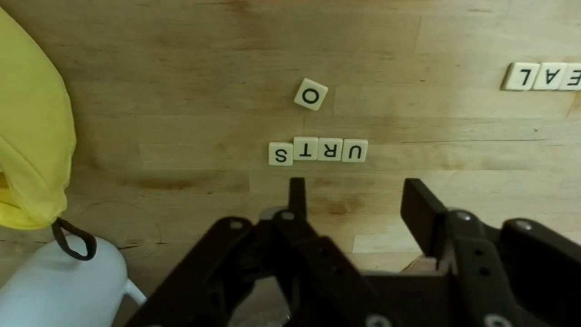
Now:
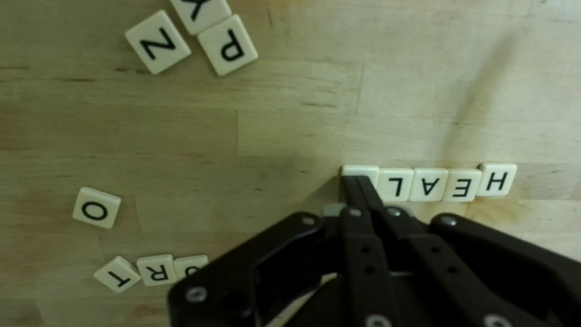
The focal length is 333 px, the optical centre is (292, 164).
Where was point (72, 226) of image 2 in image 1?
[288, 110]
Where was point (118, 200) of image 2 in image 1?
[326, 88]
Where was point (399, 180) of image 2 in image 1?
[528, 71]
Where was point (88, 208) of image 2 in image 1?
[306, 93]
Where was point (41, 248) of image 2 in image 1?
[263, 128]
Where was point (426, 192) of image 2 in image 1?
[548, 81]
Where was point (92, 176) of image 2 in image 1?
[311, 70]
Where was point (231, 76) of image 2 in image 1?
out of view
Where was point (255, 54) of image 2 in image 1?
out of view
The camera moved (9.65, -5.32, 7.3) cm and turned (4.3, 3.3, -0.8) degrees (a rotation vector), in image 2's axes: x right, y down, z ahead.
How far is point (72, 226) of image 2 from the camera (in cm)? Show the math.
Match in image 1: (288, 110)
Lens distortion: small
With the camera's turn undone = (288, 110) rotated by (-4.3, -3.3, 0.8) degrees = (269, 135)
Shift in x = 269 - 72 = 197 px
Pixels from centre = 269 - 292 = -23 px
Depth = (focal length · move right - pixels from centre · move ahead) / shift = (333 · 9.65 - (-23) · 7.3) / 197 = (3213.45 - (-167.9)) / 197 = 3381.35 / 197 = 17.2 cm
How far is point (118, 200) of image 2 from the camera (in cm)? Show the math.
Match in image 1: (326, 88)
Lens distortion: small
With the camera's turn undone = (326, 88) rotated by (-4.3, -3.3, 0.8) degrees = (307, 115)
Shift in x = 307 - 118 = 189 px
Pixels from centre = 307 - 292 = 15 px
Depth = (focal length · move right - pixels from centre · move ahead) / shift = (333 · 9.65 - 15 · 7.3) / 189 = (3213.45 - 109.5) / 189 = 3103.95 / 189 = 16.4 cm
